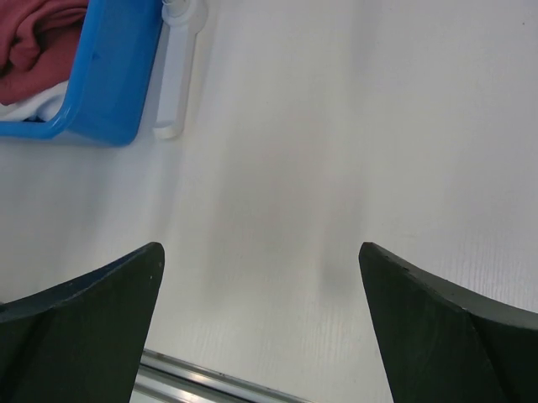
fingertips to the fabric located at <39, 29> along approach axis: 329 mm
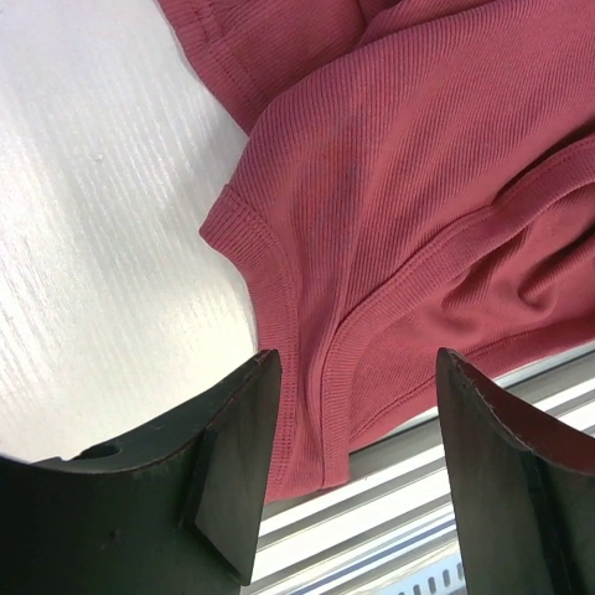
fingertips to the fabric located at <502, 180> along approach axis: 96 mm
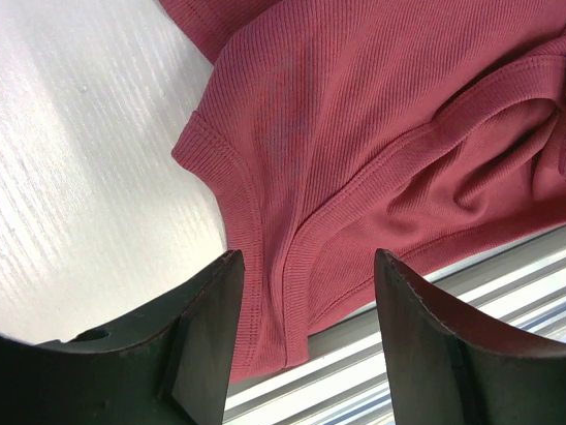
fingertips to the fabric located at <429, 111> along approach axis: 86 mm
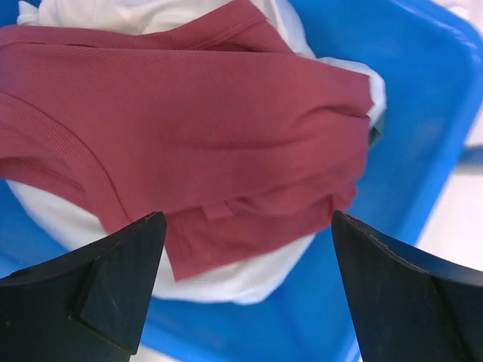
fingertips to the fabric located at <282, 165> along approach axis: 53 mm
